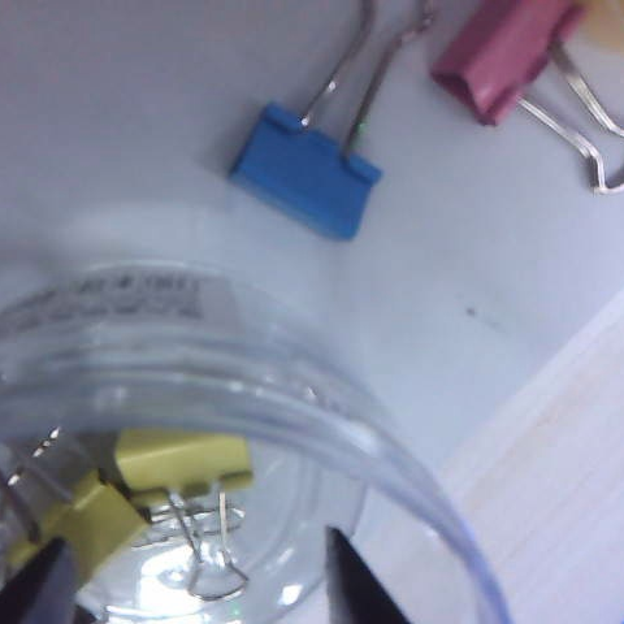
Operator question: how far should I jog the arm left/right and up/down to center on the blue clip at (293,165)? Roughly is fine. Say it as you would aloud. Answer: Two centimetres to the right; five centimetres up
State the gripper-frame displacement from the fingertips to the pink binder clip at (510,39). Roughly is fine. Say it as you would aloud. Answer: Five centimetres to the right; seven centimetres up; five centimetres forward
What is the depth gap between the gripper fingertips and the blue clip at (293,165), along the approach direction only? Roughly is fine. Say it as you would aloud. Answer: Four centimetres
